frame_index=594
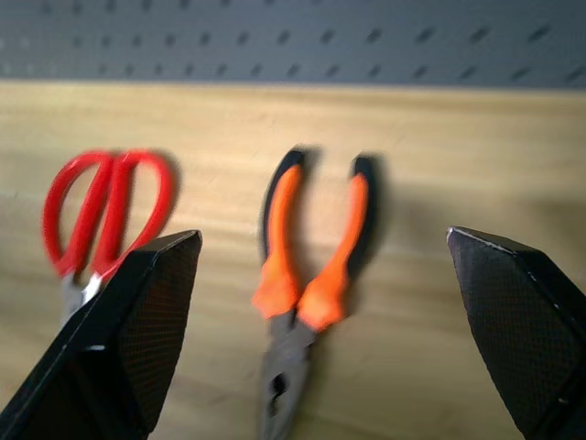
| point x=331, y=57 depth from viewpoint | 205 mm |
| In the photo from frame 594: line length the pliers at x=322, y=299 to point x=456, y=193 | 84 mm |
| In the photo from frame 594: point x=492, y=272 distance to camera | 81 mm |
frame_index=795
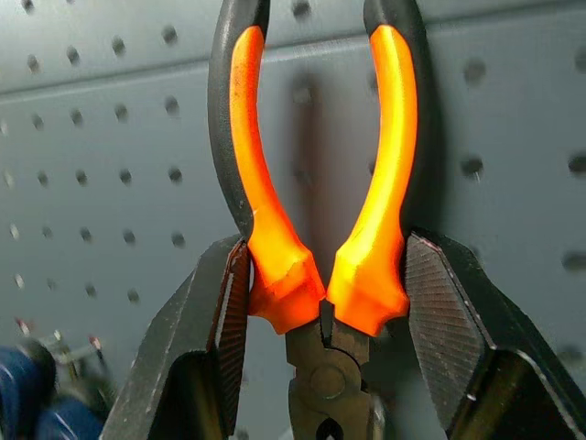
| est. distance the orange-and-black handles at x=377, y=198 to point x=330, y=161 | 28 mm |
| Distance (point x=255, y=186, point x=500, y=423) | 65 mm |
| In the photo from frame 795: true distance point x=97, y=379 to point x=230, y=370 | 119 mm |
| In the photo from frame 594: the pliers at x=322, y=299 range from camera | 161 mm |
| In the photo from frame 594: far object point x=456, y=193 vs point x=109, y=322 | Point x=456, y=193 |
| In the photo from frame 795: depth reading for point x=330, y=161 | 108 mm |
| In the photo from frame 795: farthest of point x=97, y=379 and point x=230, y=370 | Point x=97, y=379 |
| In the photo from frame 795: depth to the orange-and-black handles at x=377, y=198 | 85 mm |
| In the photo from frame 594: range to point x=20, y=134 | 274 mm |
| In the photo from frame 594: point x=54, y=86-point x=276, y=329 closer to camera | Point x=276, y=329 |
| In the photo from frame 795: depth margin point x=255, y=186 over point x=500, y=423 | 24 mm |
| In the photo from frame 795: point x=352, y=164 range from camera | 105 mm |
